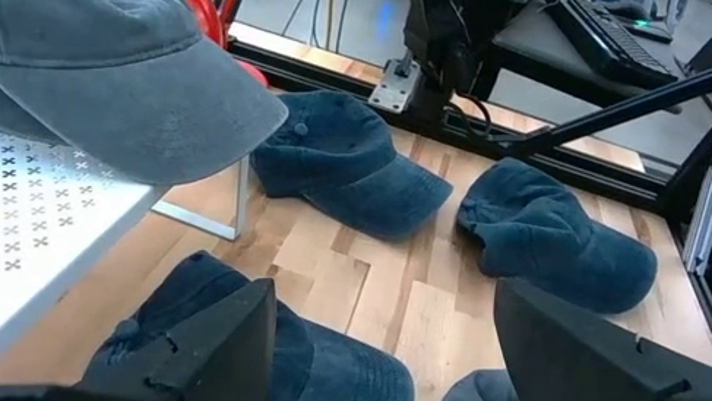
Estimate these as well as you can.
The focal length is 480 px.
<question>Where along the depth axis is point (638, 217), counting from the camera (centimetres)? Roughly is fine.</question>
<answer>66 cm</answer>
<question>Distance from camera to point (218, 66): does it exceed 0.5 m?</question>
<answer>no</answer>
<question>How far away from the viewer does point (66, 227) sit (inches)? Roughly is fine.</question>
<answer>9 in</answer>
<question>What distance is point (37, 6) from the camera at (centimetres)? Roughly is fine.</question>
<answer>22 cm</answer>
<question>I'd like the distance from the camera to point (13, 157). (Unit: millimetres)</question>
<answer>253 mm</answer>
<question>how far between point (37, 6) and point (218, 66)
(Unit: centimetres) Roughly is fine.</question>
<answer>9 cm</answer>
